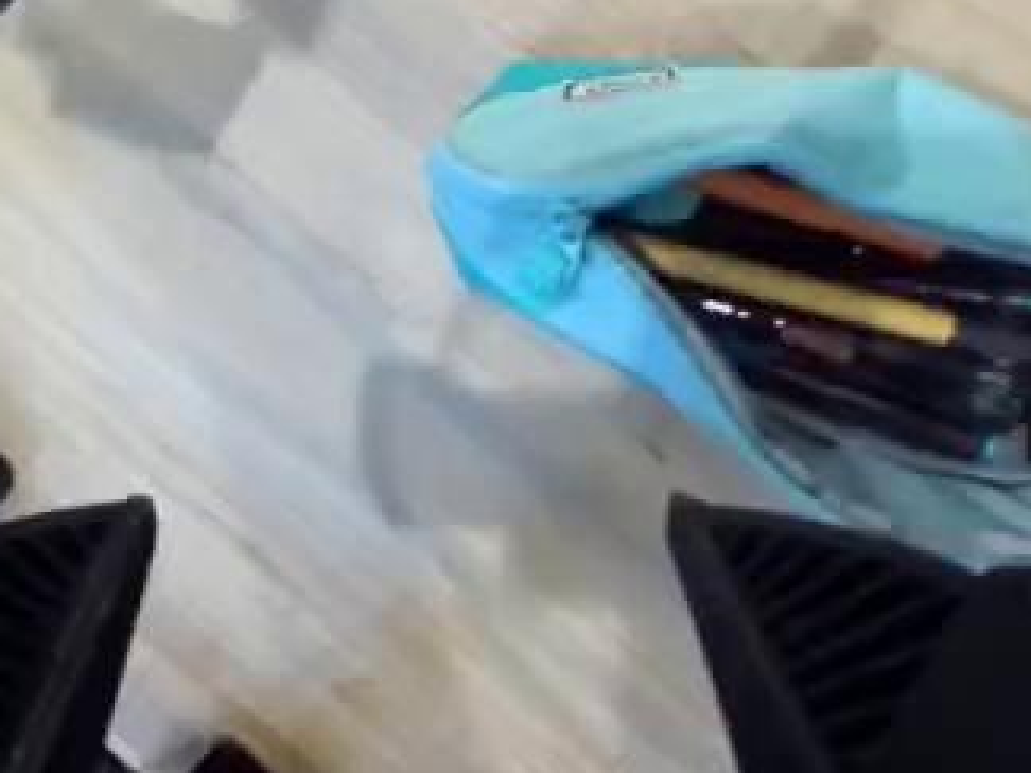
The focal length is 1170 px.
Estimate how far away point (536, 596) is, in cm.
42.9
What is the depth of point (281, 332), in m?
0.428
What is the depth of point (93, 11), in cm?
41.7
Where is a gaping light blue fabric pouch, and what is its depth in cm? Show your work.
Location: (577, 144)
Endpoints: (730, 442), (925, 78)
Size in pixels = √((925 - 730)² + (442 - 78)²) = 413 px
Actual size ≈ 11.0 cm
Distance = focal length × actual size / size in pixels = 1170 × 11.0 / 413 = 31.2 cm
